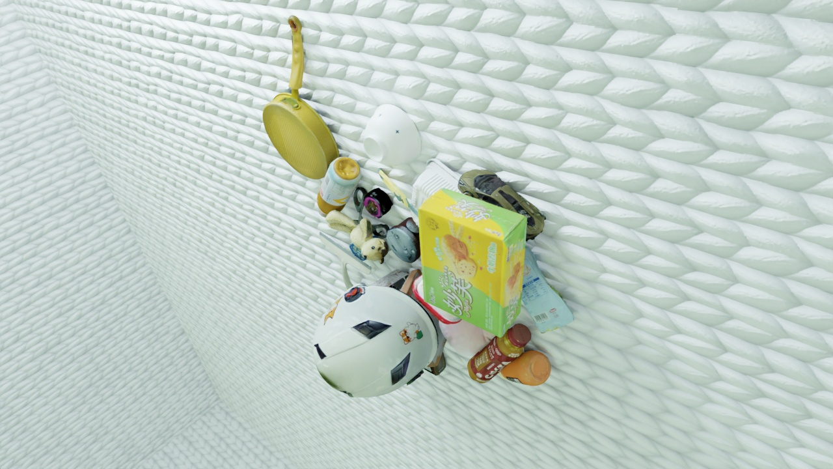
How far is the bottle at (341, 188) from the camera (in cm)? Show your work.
Opposite edges: (352, 159), (323, 214)
Real size across the line of sight ≈ 13.2 cm
Size in the image = √((352 - 323)² + (214 - 159)²) = 62 px
Focal length ≈ 600 px
Distance = focal length · real size / size in the image = 600 · 13.2 / 62 = 127.7 cm
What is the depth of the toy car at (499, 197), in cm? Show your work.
Opposite edges: (463, 173), (543, 230)
Real size across the line of sight ≈ 15.5 cm
Size in the image = √((543 - 463)² + (230 - 173)²) = 98 px
Distance = focal length · real size / size in the image = 600 · 15.5 / 98 = 94.9 cm
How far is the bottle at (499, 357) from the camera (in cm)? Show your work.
Opposite edges: (470, 376), (528, 329)
Real size across the line of sight ≈ 14.5 cm
Size in the image = √((528 - 470)² + (376 - 329)²) = 75 px
Distance = focal length · real size / size in the image = 600 · 14.5 / 75 = 116.0 cm
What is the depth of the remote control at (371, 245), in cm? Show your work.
Opposite edges: (349, 248), (388, 248)
Real size across the line of sight ≈ 8.9 cm
Size in the image = 388 - 349 = 39 px
Distance = focal length · real size / size in the image = 600 · 8.9 / 39 = 136.9 cm
